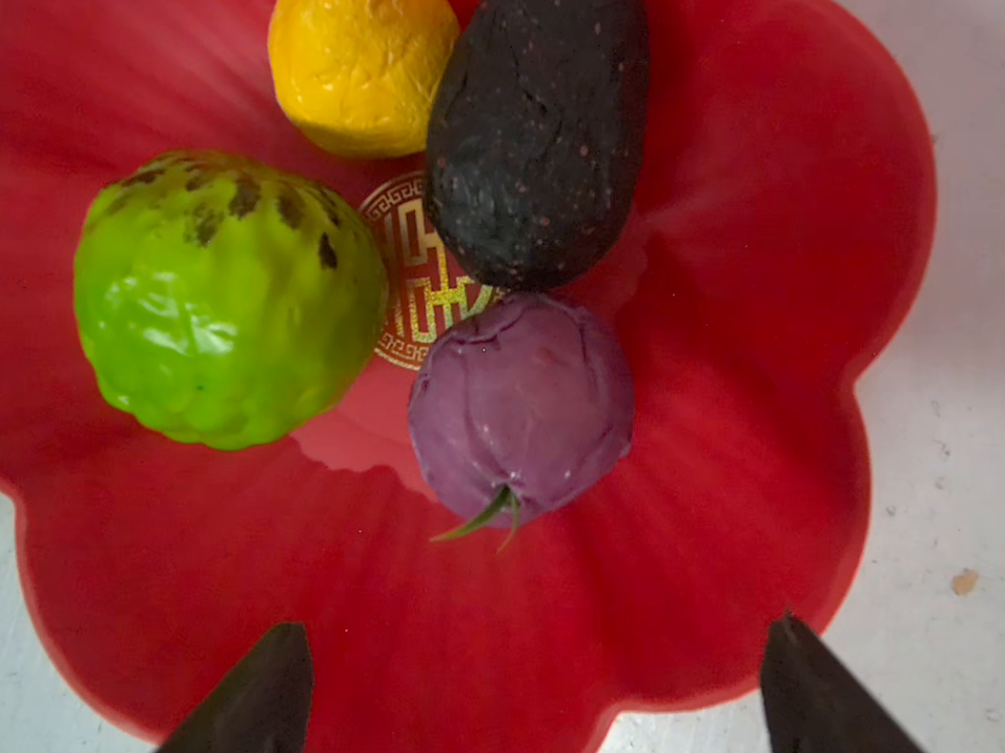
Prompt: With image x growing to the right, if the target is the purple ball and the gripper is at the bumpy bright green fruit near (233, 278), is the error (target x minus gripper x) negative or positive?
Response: Positive.

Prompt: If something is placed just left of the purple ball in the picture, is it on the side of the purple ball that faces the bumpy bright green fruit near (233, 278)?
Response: Yes.

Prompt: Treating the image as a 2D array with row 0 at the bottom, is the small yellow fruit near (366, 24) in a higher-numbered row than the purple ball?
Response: Yes.

